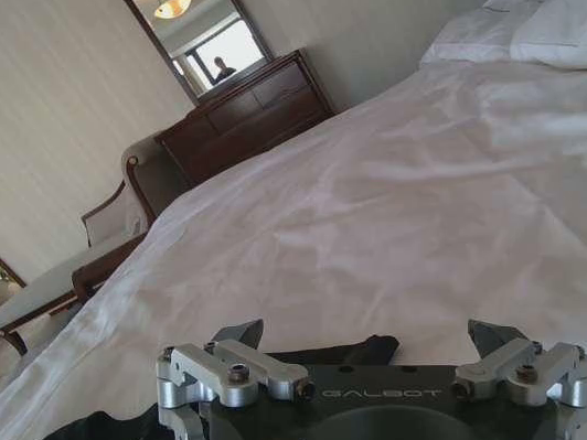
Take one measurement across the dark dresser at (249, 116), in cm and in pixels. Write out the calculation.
True size: about 112.1 cm
Edge pixels: (174, 158), (314, 82)
Size in the image = sqrt((314 - 174)^2 + (158 - 82)^2) = 159 px
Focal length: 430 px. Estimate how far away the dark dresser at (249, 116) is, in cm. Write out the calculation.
Depth = focal length * true size / size in the image = 430 * 112.1 / 159 = 303.2 cm
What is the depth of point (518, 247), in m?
0.379
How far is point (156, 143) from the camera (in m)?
2.989
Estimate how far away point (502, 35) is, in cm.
95.4
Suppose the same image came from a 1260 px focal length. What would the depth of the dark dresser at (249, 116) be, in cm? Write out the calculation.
Depth = focal length * true size / size in the image = 1260 * 112.1 / 159 = 888.3 cm
